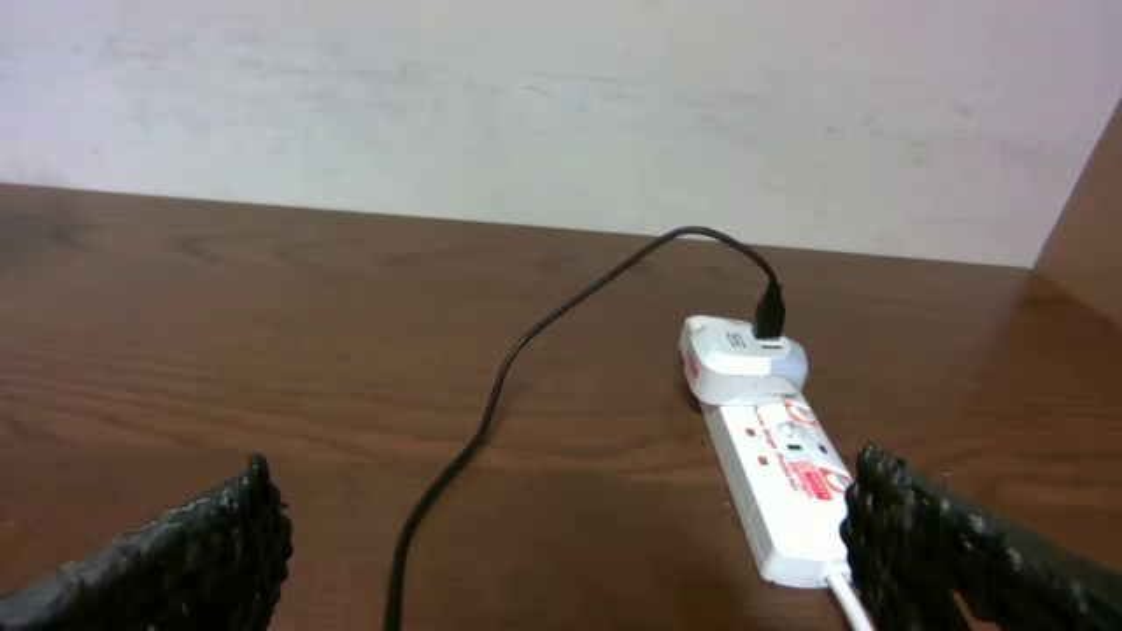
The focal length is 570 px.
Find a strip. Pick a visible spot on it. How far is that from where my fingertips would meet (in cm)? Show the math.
Where the fingertips would meet: at (554, 522), depth ≈ 9.5 cm
Strip: at (784, 477), depth ≈ 30.4 cm
Ahead = object depth - fingertip depth = 30.4 - 9.5 = 20.9 cm
Right of the fingertips ≈ 12.3 cm
Down from the fingertips ≈ 5.3 cm
Total distance = √(ahead² + right² + down²) = √(20.9² + 12.3² + 5.3²) = 24.8 cm
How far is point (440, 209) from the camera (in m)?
0.616
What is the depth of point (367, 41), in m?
0.530
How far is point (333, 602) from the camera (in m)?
0.253
